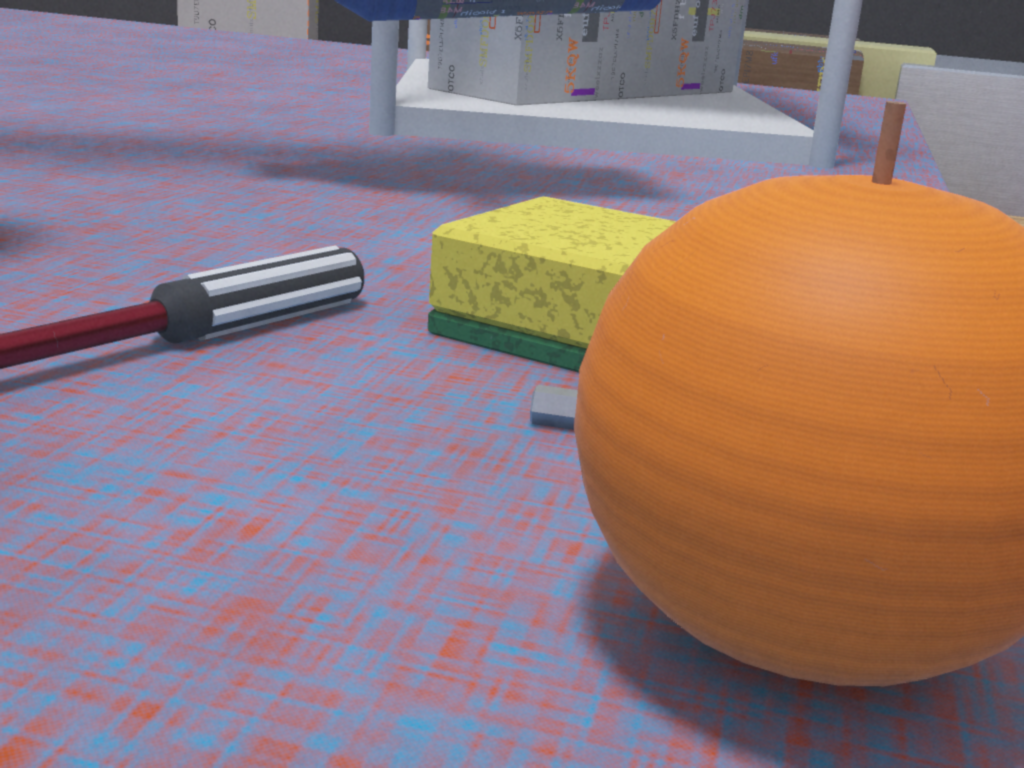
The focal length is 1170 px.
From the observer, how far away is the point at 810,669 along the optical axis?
5.68 inches

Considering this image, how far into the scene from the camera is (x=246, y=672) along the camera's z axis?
15.3cm

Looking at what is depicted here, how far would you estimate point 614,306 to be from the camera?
15.4cm

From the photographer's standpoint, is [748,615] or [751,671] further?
[751,671]

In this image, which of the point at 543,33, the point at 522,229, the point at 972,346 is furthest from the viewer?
the point at 543,33

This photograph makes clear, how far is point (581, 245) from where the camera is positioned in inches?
10.79

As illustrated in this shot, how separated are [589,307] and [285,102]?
17.71 inches

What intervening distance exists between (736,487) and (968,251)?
1.52 inches

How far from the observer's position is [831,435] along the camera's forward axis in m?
0.13

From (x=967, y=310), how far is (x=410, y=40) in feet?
2.42

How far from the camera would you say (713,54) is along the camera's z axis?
0.74 metres

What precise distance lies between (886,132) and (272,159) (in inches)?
15.20

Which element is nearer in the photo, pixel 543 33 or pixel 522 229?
pixel 522 229

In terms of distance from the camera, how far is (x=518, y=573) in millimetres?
183

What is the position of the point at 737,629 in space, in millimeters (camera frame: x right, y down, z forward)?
(28, 30, 143)

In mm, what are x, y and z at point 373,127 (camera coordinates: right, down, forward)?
(-69, -127, 579)

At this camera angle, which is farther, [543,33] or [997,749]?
[543,33]

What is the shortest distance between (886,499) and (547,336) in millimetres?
153

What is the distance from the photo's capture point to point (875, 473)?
127 mm

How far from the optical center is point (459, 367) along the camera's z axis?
0.886 ft

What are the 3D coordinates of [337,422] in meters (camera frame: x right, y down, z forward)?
(-0.035, 0.008, 0.234)

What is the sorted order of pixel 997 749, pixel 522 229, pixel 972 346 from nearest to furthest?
1. pixel 972 346
2. pixel 997 749
3. pixel 522 229

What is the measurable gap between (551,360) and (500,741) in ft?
0.46
